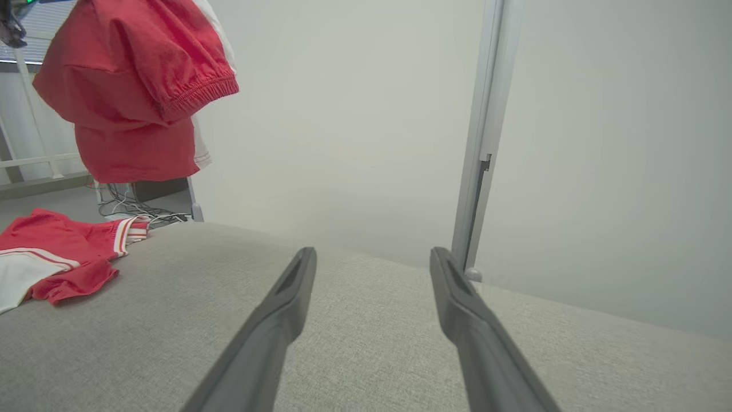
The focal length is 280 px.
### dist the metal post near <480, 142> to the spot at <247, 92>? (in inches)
25.5

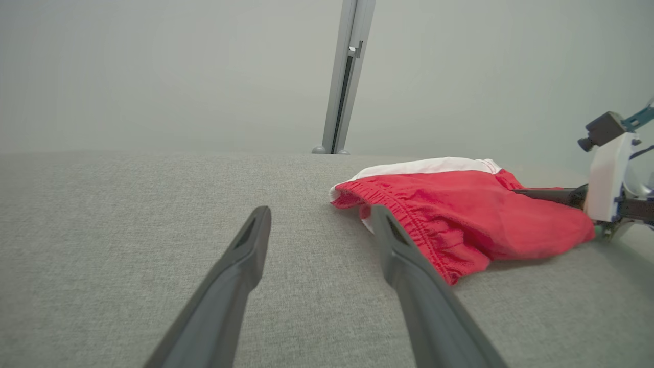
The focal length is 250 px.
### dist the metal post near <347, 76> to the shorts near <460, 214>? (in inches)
20.6

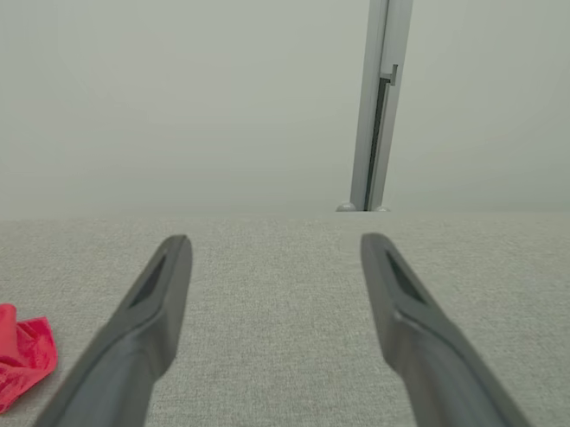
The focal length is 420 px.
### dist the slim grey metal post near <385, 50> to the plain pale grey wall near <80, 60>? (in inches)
20.0

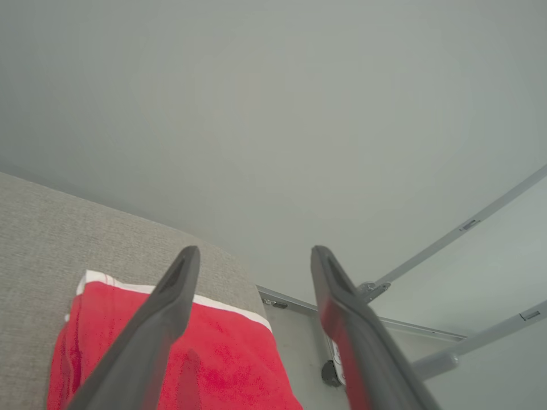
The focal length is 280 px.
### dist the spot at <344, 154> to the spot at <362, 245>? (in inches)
9.4

